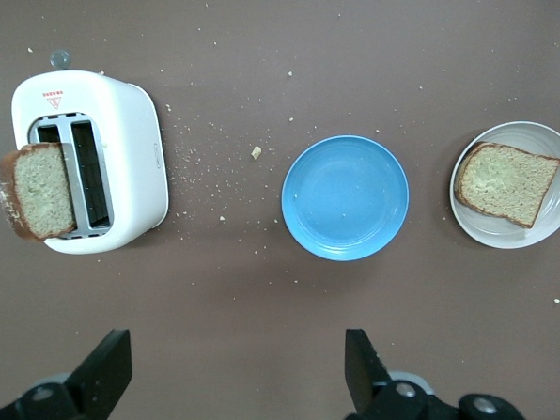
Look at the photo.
Q1. With the camera turning rightward, would whatever is at the centre of the current view leave the shot earlier or later than the toaster?
A1. later

Q2. To set a sponge in the same half of the image as the toaster, should the robot put it in the right or left half?
A2. left

